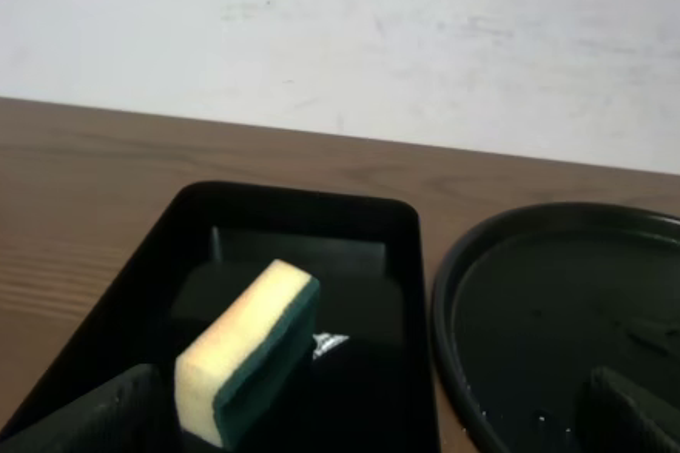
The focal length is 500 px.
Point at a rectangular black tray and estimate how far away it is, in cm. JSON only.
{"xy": [233, 225], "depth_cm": 42.1}
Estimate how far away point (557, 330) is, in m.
0.354
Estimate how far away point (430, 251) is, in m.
0.428
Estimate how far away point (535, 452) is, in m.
0.270
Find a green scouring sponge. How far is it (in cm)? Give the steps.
Location: (236, 364)
Endpoints: (184, 429), (312, 277)
Apparent size = sqrt((312 - 184)^2 + (429 - 277)^2) = 199 px
Actual size: about 10.2 cm
Distance = focal length * actual size / apparent size = 500 * 10.2 / 199 = 25.6 cm
